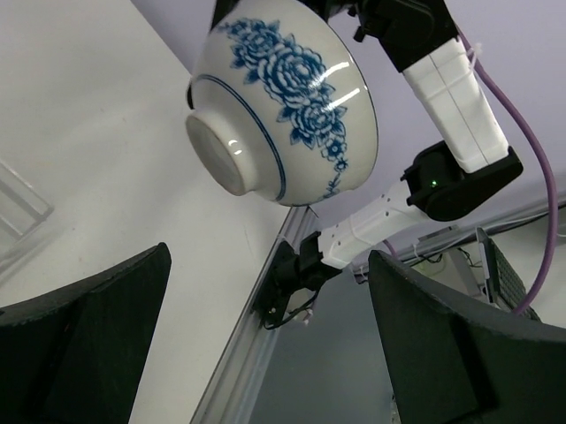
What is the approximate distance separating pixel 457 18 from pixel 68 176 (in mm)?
693

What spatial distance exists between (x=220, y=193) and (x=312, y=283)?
25.6cm

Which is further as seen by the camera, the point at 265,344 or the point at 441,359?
the point at 265,344

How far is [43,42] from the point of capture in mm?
528

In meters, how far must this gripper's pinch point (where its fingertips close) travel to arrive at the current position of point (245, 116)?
0.06

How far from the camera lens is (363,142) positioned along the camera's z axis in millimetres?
161

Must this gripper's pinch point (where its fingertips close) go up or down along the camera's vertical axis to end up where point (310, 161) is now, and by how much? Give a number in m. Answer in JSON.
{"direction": "up", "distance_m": 0.042}

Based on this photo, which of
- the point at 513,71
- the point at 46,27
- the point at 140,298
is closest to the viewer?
the point at 140,298

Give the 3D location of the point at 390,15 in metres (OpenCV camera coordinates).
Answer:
(0.089, -0.162, 0.280)

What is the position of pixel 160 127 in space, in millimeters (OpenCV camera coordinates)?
(-226, -162, 644)

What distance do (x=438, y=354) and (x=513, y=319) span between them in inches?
0.74

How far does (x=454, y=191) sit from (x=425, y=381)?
1.285ft

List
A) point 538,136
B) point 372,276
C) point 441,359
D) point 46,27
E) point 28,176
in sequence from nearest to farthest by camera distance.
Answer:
point 441,359 → point 372,276 → point 28,176 → point 46,27 → point 538,136

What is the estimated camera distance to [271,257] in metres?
0.73

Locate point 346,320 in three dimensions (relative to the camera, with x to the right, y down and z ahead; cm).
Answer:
(16.1, 26.5, 86.3)

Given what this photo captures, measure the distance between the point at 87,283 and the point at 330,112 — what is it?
0.11 m

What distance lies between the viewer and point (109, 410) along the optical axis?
10.0 centimetres

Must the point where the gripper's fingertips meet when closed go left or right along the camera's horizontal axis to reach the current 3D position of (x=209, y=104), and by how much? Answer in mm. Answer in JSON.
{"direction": "left", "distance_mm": 29}

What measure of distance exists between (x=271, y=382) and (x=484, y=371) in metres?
0.59

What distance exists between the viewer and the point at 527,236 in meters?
0.78

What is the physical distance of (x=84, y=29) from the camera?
60.1 centimetres

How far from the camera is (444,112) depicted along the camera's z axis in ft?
1.21

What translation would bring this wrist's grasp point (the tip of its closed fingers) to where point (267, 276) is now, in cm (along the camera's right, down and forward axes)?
(-2.2, 10.6, 53.6)

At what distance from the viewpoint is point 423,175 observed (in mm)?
469

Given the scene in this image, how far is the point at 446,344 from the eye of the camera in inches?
3.09

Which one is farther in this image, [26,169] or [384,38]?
[26,169]
